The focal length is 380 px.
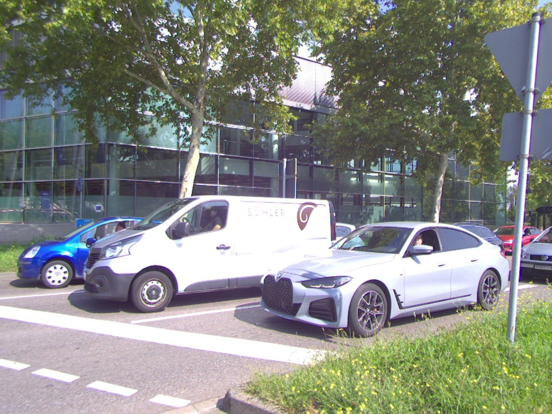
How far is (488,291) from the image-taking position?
21.4 feet

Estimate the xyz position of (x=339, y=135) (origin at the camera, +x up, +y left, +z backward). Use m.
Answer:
(3.57, -3.29, -19.93)

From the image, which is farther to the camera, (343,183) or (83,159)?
(343,183)

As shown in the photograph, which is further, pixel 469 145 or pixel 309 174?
pixel 309 174

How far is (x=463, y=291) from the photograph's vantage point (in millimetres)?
6060

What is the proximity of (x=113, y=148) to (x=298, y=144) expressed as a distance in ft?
50.7

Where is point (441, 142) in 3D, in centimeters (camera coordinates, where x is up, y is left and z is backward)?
(349, -938, -2189)

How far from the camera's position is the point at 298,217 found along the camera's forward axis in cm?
771

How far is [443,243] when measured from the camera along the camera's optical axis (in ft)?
19.6

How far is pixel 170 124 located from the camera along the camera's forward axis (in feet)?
61.6

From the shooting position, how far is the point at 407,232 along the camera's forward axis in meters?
5.78

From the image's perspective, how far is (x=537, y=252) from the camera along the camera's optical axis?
31.2 ft

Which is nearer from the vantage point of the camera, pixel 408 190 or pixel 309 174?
pixel 309 174

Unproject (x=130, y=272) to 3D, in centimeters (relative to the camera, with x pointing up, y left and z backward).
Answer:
(-98, 228, -591)

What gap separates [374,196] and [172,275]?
41747 millimetres

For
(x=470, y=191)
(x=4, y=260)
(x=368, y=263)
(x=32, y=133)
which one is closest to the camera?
(x=368, y=263)

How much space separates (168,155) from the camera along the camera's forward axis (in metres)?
31.9

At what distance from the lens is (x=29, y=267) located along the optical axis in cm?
794

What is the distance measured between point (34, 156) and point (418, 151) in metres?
40.9

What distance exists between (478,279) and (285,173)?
11.3m

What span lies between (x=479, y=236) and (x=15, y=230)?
841 inches

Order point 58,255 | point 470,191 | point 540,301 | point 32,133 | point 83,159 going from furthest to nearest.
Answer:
1. point 470,191
2. point 32,133
3. point 83,159
4. point 58,255
5. point 540,301

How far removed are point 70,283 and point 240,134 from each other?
1164 cm
